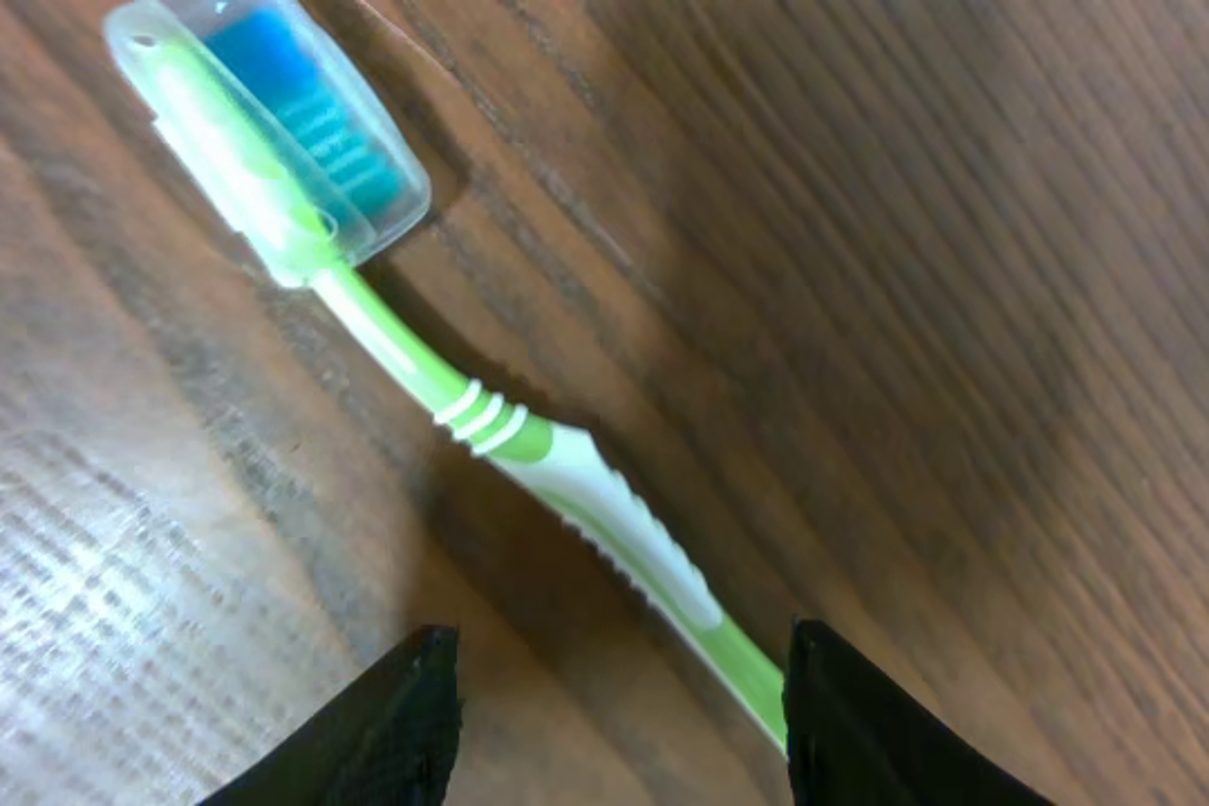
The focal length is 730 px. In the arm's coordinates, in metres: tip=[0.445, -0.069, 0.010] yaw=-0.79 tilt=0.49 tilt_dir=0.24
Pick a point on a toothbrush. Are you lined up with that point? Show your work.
Toothbrush: pixel (189, 77)
Going straight down, the gripper lands at: (567, 612)
Gap right in the picture ≈ -0.050 m
Gap up in the picture ≈ 0.073 m
Picture right, in the arm's axes = (cos(yaw), sin(yaw)) = (cos(-0.79), sin(-0.79)) = (0.704, -0.710)
Picture up, in the arm's axes = (-sin(yaw), cos(yaw)) = (0.710, 0.704)
Move = gap right × picture right + gap up × picture up = -0.050 × (0.704, -0.710) + 0.073 × (0.710, 0.704) = (0.017, 0.087) m
Goal = tip + move = (0.445, -0.069) + (0.017, 0.087) = (0.462, 0.018) m
Distance to move = √(0.017² + 0.087²) = 0.089 m
Lined up (within 0.02 m)? 0.089 ≥ 0.02, so no
